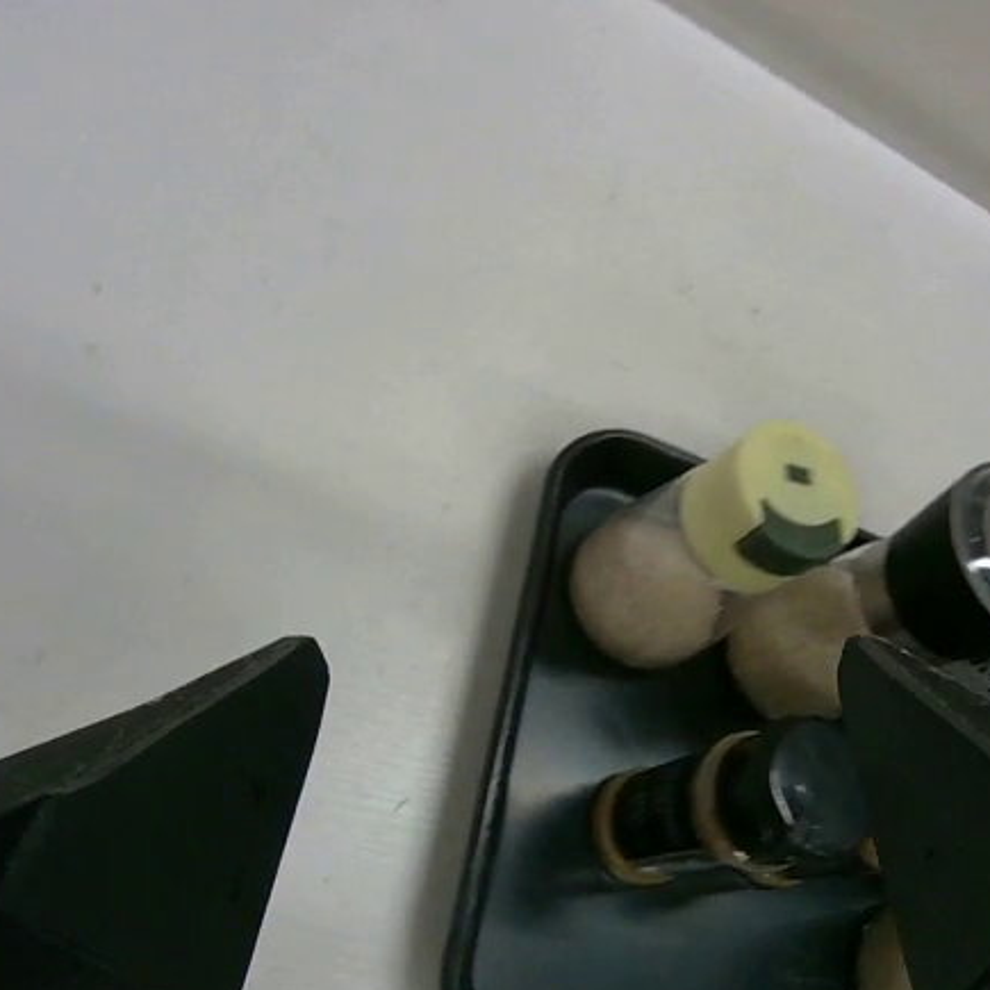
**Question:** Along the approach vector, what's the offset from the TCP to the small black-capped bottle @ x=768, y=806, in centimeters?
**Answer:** 1.4 centimeters

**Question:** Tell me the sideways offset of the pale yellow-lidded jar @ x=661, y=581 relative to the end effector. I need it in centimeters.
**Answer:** 2.3 centimeters right

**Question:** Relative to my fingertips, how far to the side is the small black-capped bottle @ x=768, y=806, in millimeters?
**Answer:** 47 millimeters right

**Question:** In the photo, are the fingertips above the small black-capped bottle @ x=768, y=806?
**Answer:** yes

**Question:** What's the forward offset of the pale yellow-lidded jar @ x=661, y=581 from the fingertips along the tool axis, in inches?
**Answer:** 4.1 inches

